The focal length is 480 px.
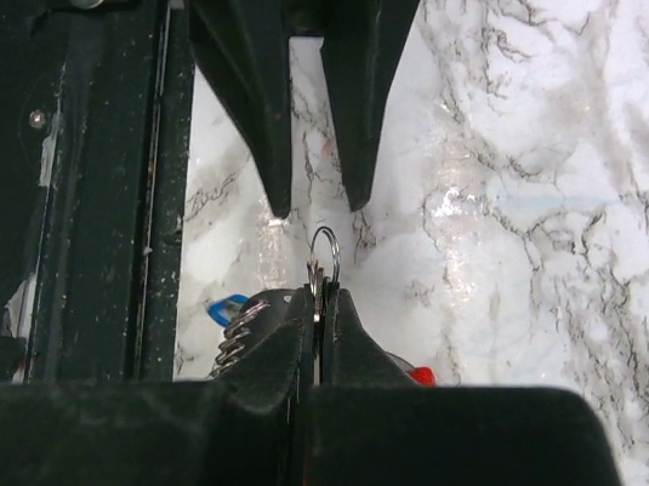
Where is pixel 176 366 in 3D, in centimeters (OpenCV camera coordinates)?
(-8.4, 7.0, 27.4)

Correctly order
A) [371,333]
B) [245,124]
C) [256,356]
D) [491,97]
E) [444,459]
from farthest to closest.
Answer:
[491,97] > [371,333] > [245,124] > [256,356] > [444,459]

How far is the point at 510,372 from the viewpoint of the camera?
24.8 cm

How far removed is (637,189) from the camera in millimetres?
259

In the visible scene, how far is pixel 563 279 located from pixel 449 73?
142mm

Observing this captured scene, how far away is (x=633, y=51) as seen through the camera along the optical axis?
0.279 metres

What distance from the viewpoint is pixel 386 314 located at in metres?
0.265

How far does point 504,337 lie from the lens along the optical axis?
0.828ft

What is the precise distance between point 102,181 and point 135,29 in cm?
11.4

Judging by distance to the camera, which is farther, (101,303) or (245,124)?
(101,303)

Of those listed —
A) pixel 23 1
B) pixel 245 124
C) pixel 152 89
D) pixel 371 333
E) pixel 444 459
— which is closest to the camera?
pixel 444 459

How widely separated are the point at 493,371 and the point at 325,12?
0.633 feet

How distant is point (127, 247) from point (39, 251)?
0.185ft

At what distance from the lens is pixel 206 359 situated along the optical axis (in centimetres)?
27.3

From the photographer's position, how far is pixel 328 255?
27.8 centimetres

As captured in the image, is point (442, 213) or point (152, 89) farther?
point (152, 89)

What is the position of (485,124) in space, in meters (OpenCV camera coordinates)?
(0.098, -0.072, 0.282)

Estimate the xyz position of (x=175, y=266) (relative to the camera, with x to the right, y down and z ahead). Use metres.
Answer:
(-0.091, 0.014, 0.297)

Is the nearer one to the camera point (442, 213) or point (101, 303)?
point (442, 213)

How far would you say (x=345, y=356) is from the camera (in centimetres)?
9.2

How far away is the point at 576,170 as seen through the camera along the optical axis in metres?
0.267

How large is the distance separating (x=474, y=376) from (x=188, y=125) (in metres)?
0.236

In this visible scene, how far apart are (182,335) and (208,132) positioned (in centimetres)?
12.8
